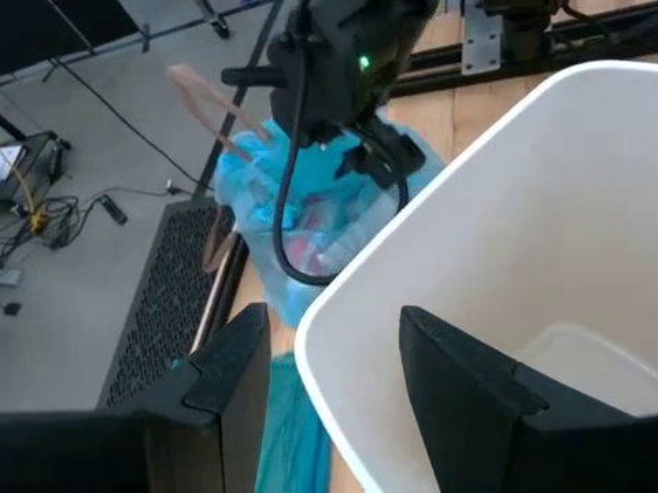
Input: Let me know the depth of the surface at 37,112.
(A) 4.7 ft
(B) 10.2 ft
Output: B
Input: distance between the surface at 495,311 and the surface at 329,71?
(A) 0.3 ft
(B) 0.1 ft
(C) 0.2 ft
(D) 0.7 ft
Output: D
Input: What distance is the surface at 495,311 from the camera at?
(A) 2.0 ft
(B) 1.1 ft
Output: B
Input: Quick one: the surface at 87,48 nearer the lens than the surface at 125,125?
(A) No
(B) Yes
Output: A
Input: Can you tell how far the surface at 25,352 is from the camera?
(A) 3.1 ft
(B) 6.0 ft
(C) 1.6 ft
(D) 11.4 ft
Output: B
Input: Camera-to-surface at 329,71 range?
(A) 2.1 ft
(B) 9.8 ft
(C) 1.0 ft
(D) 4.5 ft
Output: C
